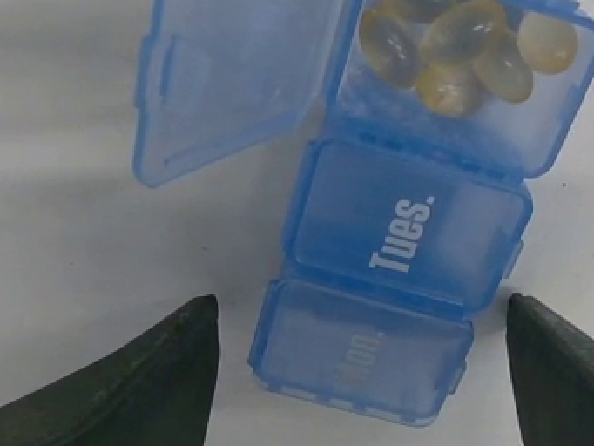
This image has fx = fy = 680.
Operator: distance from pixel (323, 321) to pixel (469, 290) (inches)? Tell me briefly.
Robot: A straight line from pixel (323, 321) to pixel (469, 290) would be 1.1 in long.
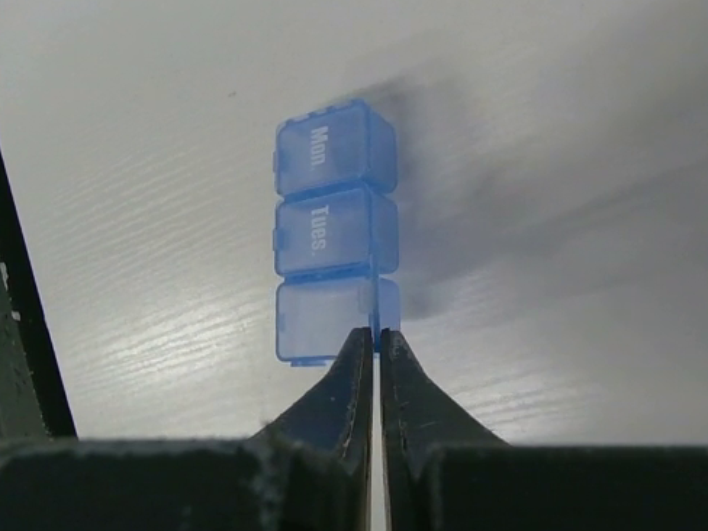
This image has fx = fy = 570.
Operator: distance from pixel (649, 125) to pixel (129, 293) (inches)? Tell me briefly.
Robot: A straight line from pixel (649, 125) to pixel (129, 293) would be 9.4 in long.
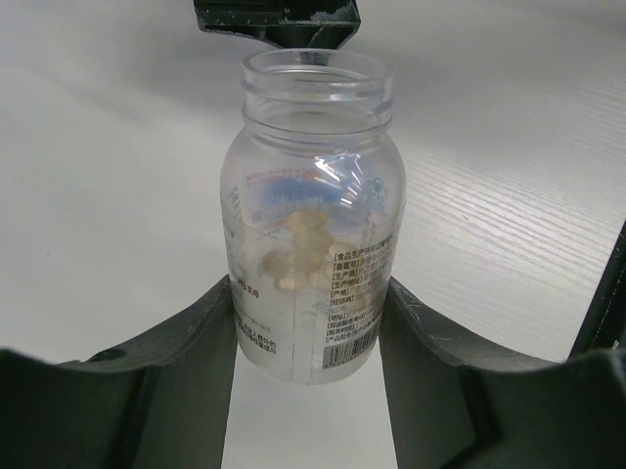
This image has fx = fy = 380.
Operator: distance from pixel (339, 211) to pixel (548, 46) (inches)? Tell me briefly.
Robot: A straight line from pixel (339, 211) to pixel (548, 46) would be 11.4 in long.
